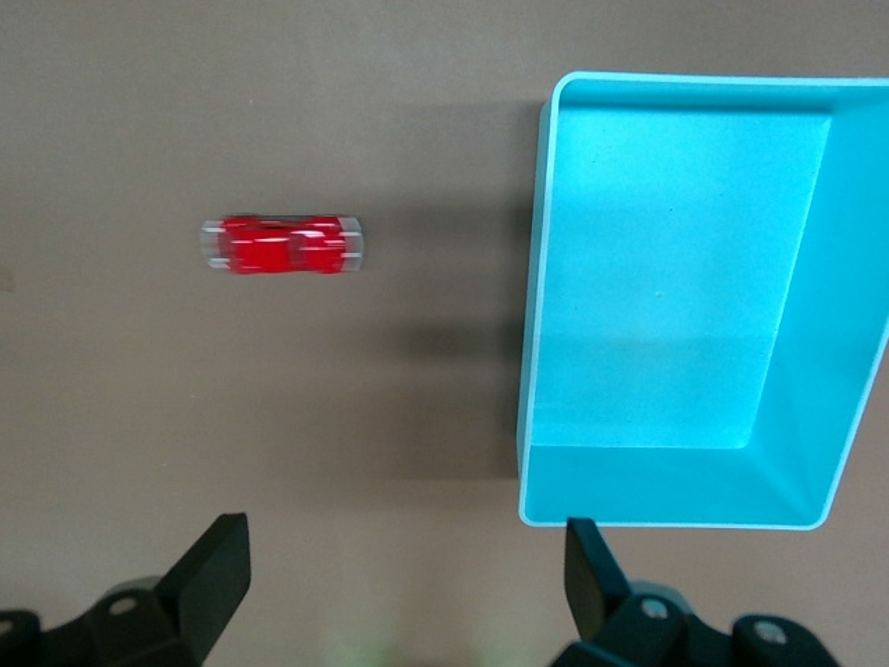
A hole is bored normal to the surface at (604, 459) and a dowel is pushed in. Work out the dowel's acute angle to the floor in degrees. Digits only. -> 3
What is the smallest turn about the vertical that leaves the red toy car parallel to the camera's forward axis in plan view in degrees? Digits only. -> 90
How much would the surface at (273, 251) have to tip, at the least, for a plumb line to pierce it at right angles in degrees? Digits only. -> 10
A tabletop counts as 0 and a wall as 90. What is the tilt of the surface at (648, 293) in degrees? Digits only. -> 0
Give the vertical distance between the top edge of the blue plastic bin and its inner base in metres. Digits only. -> 0.095
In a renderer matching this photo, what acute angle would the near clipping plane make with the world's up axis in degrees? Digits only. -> 69
